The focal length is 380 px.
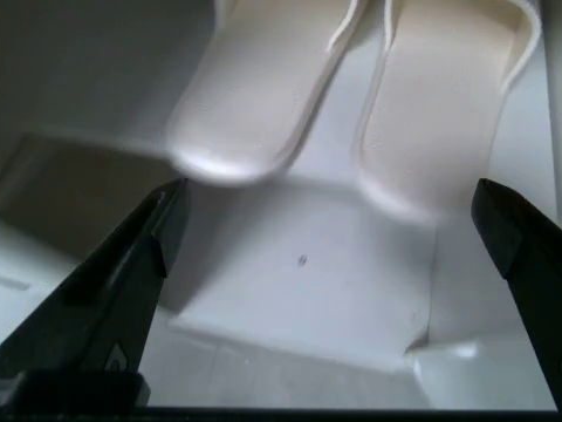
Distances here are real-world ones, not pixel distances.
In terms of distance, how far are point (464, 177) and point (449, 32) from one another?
0.101m

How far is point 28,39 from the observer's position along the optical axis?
11.23 inches

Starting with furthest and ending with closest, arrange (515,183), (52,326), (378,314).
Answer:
1. (378,314)
2. (515,183)
3. (52,326)

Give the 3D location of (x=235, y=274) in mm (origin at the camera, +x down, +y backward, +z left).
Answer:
(71, -436, 49)

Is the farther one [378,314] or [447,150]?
[378,314]

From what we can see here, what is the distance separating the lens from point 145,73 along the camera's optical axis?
0.262 m

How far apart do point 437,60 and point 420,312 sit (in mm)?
270

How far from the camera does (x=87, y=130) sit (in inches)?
10.08

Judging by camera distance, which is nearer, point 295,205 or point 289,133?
point 289,133

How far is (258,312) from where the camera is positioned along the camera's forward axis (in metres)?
0.421

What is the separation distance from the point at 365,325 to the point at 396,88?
0.873ft

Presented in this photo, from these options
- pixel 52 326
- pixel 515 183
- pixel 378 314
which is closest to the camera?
pixel 52 326

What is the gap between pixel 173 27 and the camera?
273 millimetres

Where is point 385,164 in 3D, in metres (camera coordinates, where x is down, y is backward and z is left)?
(-0.026, -0.209, -0.059)

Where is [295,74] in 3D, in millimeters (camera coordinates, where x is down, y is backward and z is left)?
(-85, -238, -10)

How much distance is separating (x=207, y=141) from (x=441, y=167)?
5.25 inches

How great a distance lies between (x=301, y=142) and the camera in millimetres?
227

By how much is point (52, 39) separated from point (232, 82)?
0.146 metres

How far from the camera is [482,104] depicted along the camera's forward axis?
22.0 cm

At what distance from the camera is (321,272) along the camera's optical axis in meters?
0.428

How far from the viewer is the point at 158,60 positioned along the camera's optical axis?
0.866ft

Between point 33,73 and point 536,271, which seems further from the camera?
point 33,73

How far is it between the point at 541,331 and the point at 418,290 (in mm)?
337
